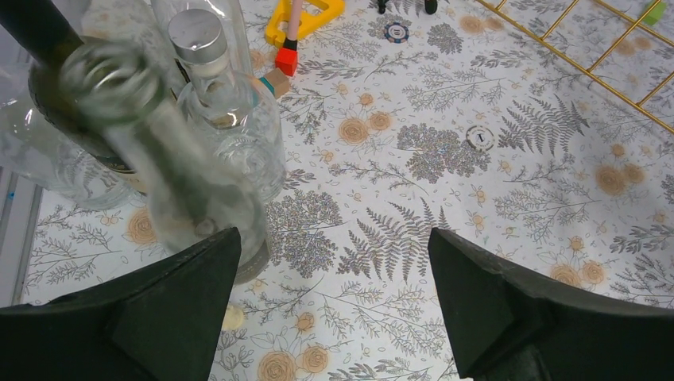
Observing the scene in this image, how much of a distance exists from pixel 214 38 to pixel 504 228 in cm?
39.1

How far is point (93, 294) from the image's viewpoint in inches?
2.99

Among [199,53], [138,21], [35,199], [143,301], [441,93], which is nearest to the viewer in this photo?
[143,301]

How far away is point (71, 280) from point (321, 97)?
14.49 inches

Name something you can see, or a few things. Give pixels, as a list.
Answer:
- clear wine bottle (195, 199)

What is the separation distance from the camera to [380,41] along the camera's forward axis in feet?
1.709

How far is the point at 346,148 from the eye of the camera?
45.2 cm

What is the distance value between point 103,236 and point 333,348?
0.288m

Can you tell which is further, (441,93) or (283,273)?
(441,93)

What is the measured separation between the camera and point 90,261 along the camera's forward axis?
1.229 ft

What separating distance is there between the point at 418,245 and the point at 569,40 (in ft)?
1.481

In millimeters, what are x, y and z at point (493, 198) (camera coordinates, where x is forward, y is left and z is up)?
(447, -203, -5)

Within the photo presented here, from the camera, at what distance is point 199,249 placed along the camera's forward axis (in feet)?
0.365

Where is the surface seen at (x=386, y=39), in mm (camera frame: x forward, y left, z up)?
(524, -74, 239)

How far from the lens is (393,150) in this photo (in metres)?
0.457

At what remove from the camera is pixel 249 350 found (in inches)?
14.14

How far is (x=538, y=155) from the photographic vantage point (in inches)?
18.77

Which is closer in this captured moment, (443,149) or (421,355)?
(421,355)
